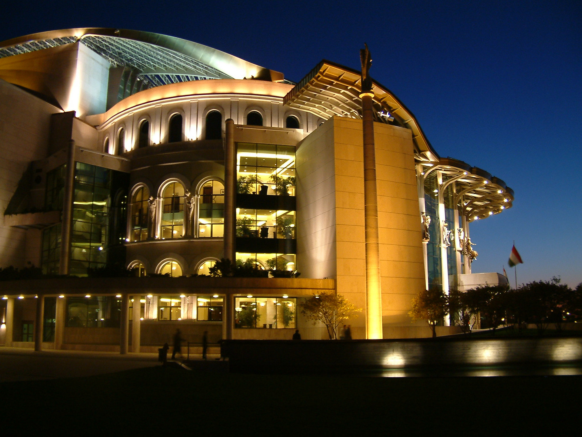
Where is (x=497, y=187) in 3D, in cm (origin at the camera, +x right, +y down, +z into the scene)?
(2376, -361, 6134)

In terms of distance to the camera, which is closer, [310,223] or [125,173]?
[310,223]

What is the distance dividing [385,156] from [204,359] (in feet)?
61.5

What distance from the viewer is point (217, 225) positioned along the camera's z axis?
144 feet

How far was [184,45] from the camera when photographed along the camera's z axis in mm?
55969

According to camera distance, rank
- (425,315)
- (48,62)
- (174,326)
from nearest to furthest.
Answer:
1. (425,315)
2. (174,326)
3. (48,62)

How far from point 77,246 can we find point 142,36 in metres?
24.6

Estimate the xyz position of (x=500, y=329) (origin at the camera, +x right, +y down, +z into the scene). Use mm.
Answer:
(19205, 10150, 48906)

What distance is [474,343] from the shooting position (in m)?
22.4

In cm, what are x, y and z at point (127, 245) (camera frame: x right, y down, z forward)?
(-1416, 232, 4603)

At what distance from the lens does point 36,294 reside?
1419 inches

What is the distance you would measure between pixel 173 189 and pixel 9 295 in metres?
14.9

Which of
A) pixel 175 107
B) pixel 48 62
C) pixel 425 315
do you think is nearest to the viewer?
pixel 425 315

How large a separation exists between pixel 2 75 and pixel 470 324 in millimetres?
58967

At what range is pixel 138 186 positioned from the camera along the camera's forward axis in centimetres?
4666

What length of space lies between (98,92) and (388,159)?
38502mm

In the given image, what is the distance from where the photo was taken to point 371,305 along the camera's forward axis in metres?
31.3

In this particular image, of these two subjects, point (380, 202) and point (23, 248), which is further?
point (23, 248)

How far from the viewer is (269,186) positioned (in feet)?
138

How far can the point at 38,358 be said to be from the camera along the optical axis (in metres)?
27.0

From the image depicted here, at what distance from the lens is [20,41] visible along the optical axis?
61344 mm

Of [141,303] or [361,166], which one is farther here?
[141,303]

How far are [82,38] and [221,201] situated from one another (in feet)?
98.2
